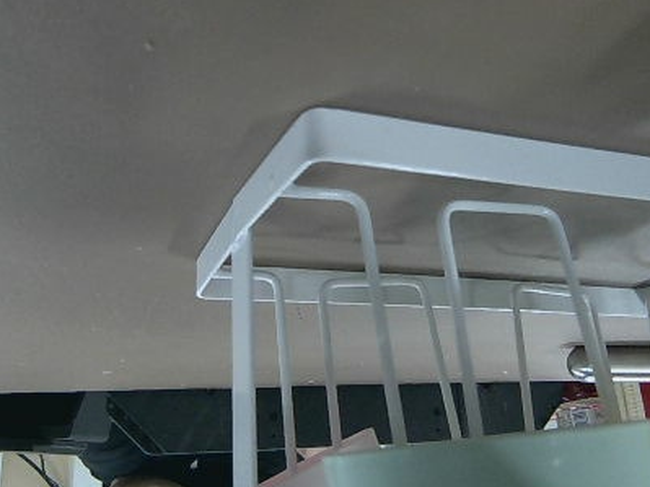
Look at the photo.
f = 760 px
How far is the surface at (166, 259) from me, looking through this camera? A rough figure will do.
About 0.29 meters
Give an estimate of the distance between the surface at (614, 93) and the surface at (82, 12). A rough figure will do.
About 0.13 meters
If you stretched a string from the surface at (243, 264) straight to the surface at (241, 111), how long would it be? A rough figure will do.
About 0.06 meters
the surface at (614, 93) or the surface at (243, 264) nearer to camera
The surface at (614, 93)
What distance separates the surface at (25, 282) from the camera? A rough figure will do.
About 0.31 meters
